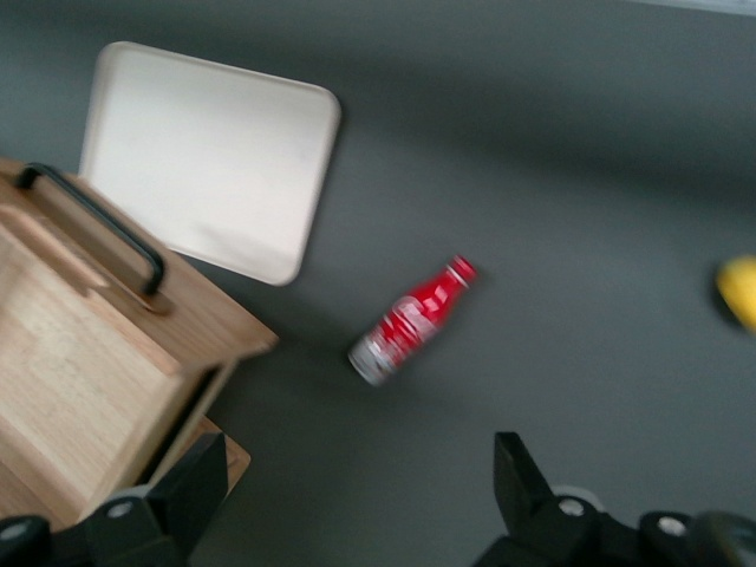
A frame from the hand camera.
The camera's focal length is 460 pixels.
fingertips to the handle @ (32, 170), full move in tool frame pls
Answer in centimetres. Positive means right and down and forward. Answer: -30.2, -12.1, 26.0
